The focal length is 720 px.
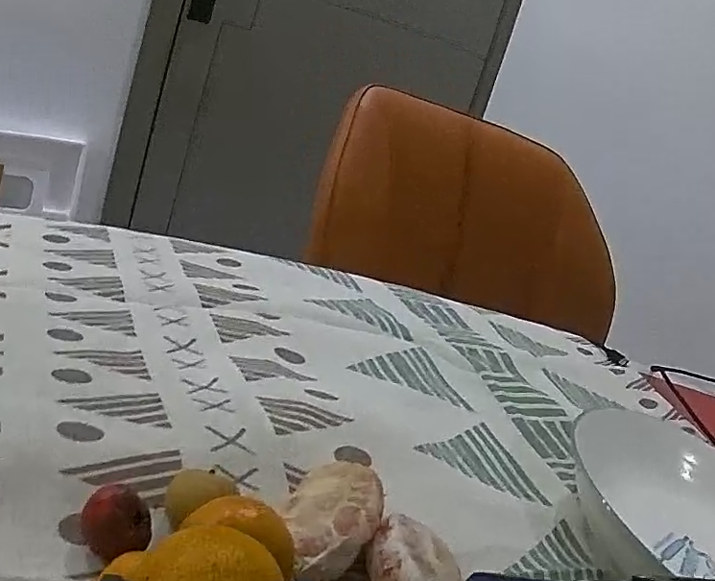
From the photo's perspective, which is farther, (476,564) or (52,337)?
(52,337)

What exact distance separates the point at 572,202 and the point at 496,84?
1.001 m

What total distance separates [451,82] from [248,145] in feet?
1.845

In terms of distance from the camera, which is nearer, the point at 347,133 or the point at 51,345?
the point at 51,345

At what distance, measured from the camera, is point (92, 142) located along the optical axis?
5.193 ft

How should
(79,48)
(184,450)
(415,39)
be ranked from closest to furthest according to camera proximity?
1. (184,450)
2. (79,48)
3. (415,39)

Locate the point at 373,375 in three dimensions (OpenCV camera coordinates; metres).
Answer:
(0.010, 0.049, 0.414)

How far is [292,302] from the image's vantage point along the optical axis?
47.3 centimetres

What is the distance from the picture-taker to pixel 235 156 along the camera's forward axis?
1713mm

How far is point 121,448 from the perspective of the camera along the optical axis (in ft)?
0.842

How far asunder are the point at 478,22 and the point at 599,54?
1.334 ft

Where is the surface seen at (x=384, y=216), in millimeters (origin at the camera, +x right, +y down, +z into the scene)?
(31, -83, 800)

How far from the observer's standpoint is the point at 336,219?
0.742m

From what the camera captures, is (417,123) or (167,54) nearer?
(417,123)

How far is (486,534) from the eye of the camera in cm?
30.3

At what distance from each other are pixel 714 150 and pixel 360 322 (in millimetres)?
992

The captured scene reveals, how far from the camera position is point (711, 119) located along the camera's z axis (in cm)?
117.7

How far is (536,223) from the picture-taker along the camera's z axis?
943 mm

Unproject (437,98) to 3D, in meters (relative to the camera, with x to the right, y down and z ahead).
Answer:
(0.220, -0.505, 1.831)

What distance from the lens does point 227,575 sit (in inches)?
5.10

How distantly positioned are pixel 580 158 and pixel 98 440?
1.434 metres

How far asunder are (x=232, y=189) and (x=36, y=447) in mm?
1547

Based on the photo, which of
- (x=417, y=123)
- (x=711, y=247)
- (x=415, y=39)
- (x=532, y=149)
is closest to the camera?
(x=417, y=123)
